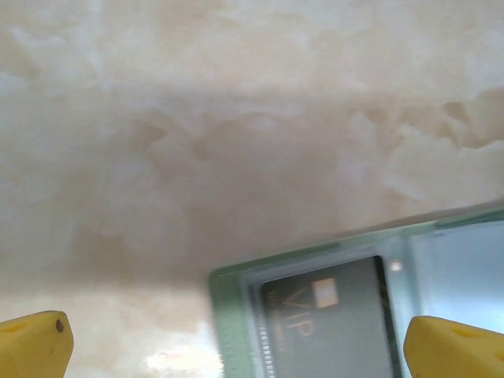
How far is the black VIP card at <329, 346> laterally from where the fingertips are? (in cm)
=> 4.0 centimetres to the right
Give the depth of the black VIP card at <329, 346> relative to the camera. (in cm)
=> around 14.7 centimetres
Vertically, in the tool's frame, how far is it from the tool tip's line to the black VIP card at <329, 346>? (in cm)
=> 4.7 centimetres down
